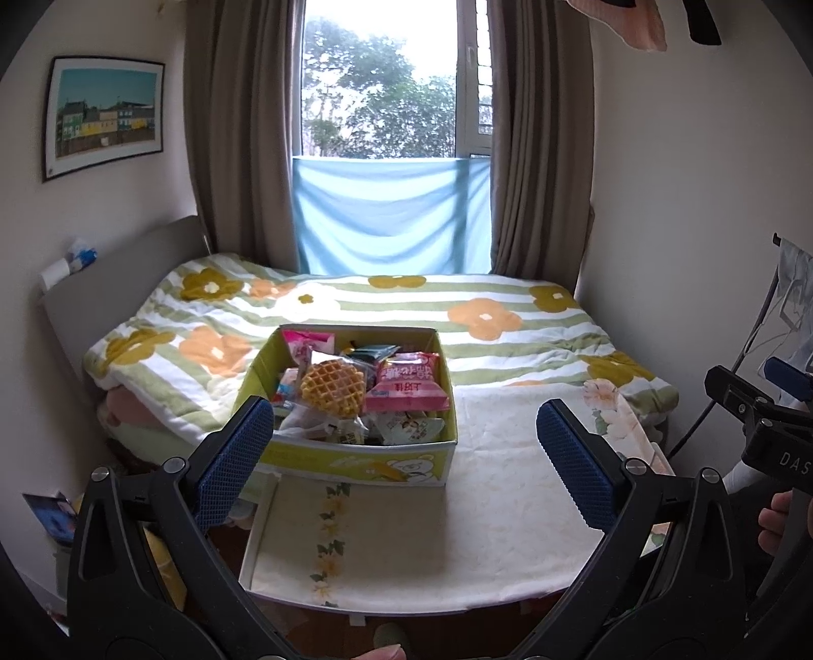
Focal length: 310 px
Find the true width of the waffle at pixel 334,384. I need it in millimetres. 84 millimetres
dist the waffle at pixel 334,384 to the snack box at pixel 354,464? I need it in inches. 4.5 inches
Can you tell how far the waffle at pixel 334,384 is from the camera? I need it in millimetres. 398 millimetres
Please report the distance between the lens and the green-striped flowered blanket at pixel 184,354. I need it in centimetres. 83.7 centimetres
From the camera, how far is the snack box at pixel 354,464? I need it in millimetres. 387 millimetres
